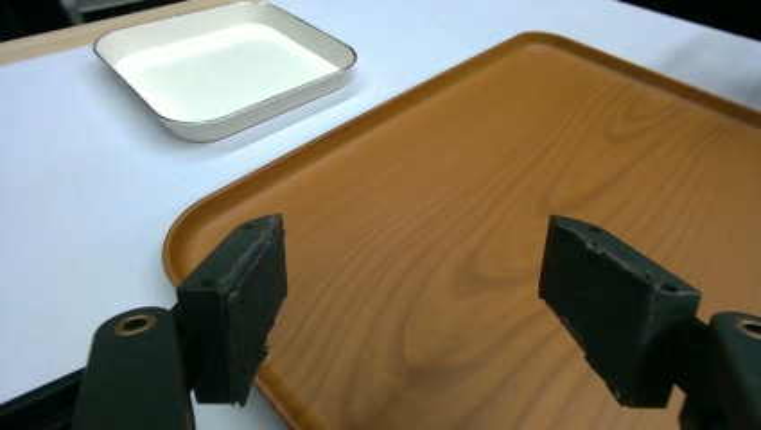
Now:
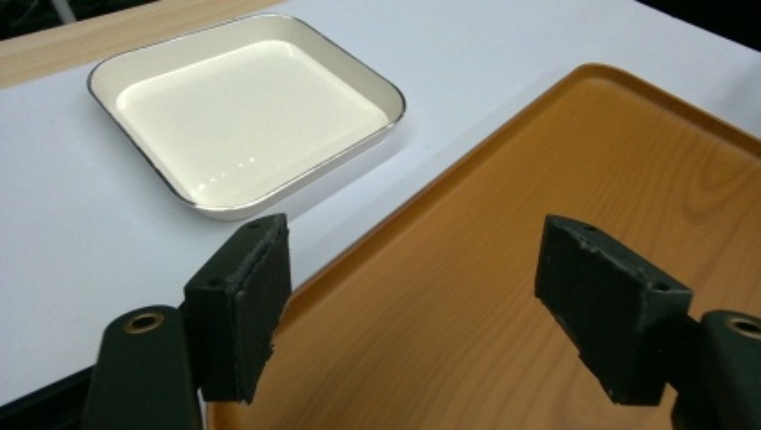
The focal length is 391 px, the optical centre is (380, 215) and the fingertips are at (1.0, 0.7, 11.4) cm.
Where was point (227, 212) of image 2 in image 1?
[195, 125]
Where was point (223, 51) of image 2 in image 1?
[209, 31]
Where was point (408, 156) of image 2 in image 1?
[360, 100]
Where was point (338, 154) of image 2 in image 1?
[295, 89]
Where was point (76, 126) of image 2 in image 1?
[84, 82]
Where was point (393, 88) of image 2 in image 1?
[346, 47]
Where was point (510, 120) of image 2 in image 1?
[448, 70]
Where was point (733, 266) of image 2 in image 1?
[644, 173]
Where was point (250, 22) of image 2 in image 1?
[232, 8]
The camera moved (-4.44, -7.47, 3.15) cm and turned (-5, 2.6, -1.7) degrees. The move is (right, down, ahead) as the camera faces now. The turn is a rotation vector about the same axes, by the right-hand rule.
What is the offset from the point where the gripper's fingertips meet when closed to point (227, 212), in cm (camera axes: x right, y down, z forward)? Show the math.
Same point in image 1: (195, 125)
Lens distortion: small
With the camera's turn undone = (195, 125) rotated by (5, -2.6, 1.7) degrees = (171, 80)
Shift in y = 80 - 212 = -132 px
Pixels from centre = 80 - 215 = -135 px
Depth = (focal length * move down - pixels from centre * move ahead) / shift = (391 * (-7.47) - (-135) * 3.15) / (-132) = (-2920.77 - (-425.25)) / (-132) = -2495.52 / (-132) = 18.9 cm
Right of the camera = (x - centre x) * depth / focal length = (227 - 380) * 18.9 / 391 = -7.4 cm
Down from the camera = (y - centre y) * depth / focal length = (212 - 215) * 18.9 / 391 = -0.1 cm
Offset = (right, down, depth) - fingertips = (-7.4, -0.1, 18.9) - (1.0, 0.7, 11.4) = (-8.4, -0.8, 7.5) cm
If I closed now, would that point be between the fingertips? no
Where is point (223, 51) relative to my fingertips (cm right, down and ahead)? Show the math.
Same point in image 1: (209, 31)
Lens distortion: small
With the camera's turn undone = (209, 31) rotated by (5, -2.6, 1.7) degrees = (185, -23)
Shift in y = -23 - 51 = -74 px
Pixels from centre = -23 - 215 = -238 px
Depth = (focal length * move down - pixels from centre * move ahead) / shift = (391 * (-7.47) - (-238) * 3.15) / (-74) = (-2920.77 - (-749.7)) / (-74) = -2171.07 / (-74) = 29.3 cm
Right of the camera ≈ -11.9 cm
Down from the camera ≈ -12.4 cm
Offset = (right, down, depth) - fingertips = (-11.9, -12.4, 29.3) - (1.0, 0.7, 11.4) = (-12.9, -13.1, 17.9) cm
If I closed now, would that point be between the fingertips? no
